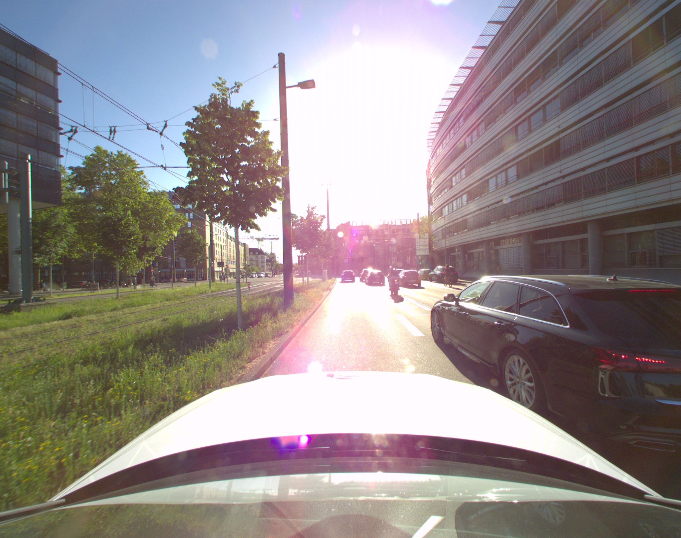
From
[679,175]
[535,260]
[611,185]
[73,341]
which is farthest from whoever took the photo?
[535,260]

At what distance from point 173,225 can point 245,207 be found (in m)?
47.3

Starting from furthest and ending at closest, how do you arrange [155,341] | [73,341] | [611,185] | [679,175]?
[611,185] → [679,175] → [73,341] → [155,341]

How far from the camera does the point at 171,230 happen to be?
46.2 meters

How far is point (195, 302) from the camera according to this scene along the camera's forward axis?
1645 cm

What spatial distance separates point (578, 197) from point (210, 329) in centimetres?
2363

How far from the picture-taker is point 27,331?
29.0ft

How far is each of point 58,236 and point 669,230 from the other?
44.1 meters

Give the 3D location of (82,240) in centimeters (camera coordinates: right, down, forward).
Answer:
(-3700, -399, 3971)

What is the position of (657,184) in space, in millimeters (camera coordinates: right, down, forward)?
(16498, -4349, 13862)

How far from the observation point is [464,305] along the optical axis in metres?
4.48

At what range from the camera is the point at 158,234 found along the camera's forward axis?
41747 millimetres

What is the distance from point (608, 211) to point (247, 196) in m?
21.0

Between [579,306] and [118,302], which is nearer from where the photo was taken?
[579,306]

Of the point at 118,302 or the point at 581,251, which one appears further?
the point at 581,251

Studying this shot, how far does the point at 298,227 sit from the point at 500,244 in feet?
73.4

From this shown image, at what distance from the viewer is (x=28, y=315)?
12028mm

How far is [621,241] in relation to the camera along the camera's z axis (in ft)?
55.9

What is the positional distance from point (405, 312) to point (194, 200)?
7.08 m

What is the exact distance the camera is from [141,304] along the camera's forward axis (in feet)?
51.9

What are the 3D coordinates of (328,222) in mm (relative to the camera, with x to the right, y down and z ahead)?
(-1659, -6695, 39643)

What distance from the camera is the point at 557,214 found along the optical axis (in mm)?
19853

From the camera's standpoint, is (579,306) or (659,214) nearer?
(579,306)
